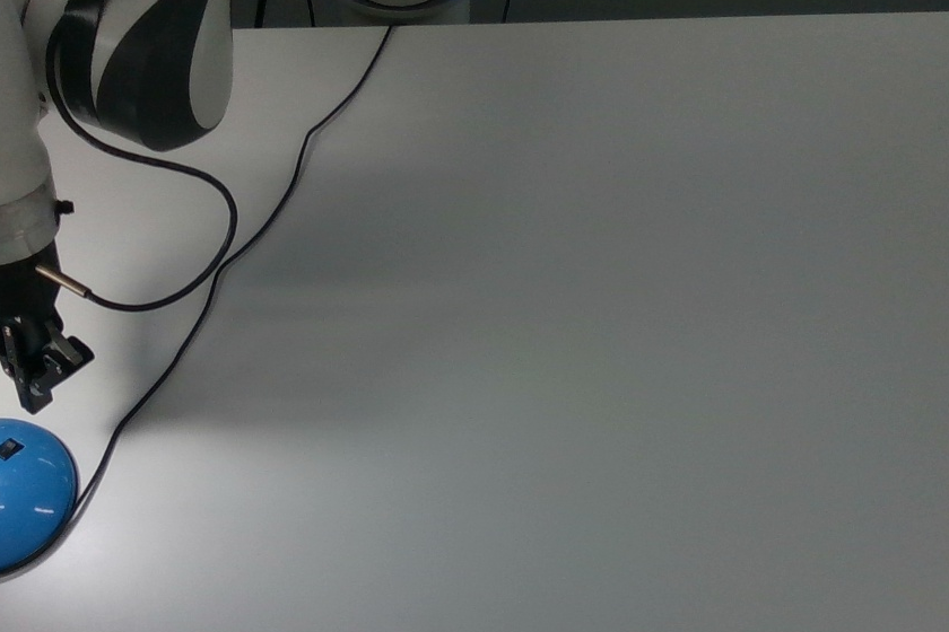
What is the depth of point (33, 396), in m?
0.793
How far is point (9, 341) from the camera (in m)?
0.724
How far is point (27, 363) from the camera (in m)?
0.752
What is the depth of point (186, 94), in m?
0.625
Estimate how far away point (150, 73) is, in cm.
61.0
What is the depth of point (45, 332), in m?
0.715
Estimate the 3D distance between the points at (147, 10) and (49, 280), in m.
0.201
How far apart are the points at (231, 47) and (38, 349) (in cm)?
26.1
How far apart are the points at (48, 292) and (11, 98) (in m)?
0.159
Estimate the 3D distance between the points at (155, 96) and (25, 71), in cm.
7.3
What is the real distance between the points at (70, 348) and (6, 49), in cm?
23.3
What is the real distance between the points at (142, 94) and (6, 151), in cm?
8.7
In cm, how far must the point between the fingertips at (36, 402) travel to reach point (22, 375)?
5.2
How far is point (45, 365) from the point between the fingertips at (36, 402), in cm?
5.5
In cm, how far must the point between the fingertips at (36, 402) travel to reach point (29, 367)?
6.2
